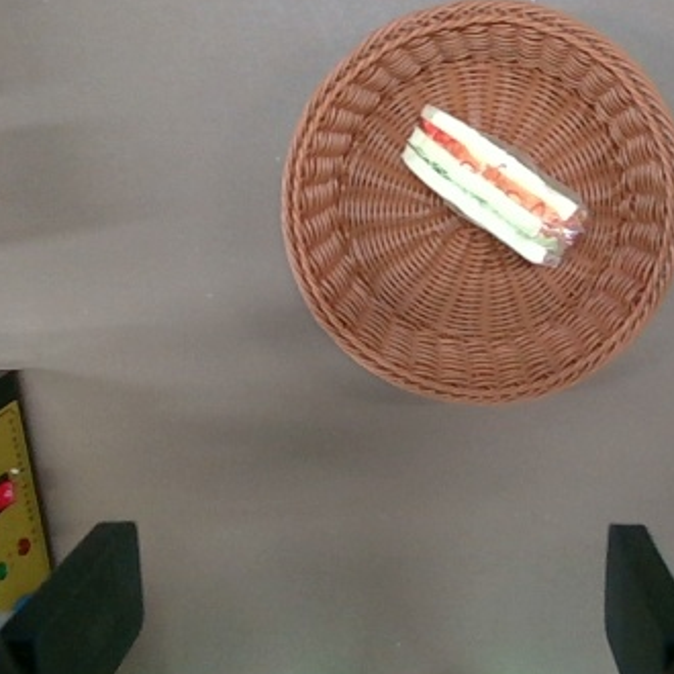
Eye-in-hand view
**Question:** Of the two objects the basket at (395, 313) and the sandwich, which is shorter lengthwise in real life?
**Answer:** the sandwich

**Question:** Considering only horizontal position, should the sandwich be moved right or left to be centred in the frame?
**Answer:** left

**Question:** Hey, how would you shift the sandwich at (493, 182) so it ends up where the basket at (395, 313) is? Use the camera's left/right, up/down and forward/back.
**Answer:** 71 mm left, then 91 mm down, then 102 mm forward

